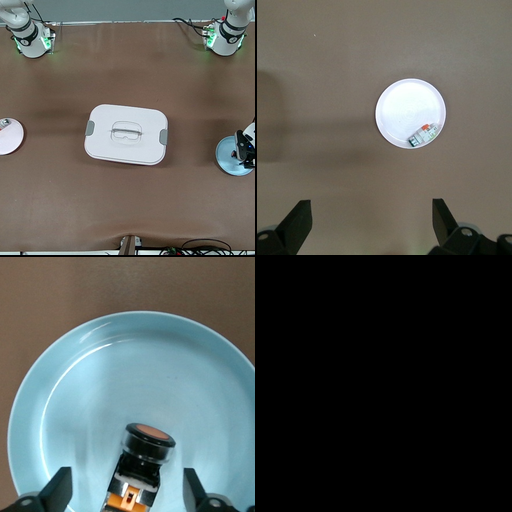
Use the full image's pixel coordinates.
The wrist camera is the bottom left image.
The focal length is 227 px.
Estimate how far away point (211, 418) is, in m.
0.161
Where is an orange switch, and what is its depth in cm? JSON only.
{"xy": [138, 479], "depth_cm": 13.7}
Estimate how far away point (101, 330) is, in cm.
15.3
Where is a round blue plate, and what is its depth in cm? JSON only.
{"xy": [145, 372], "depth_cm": 16.0}
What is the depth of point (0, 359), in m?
0.172
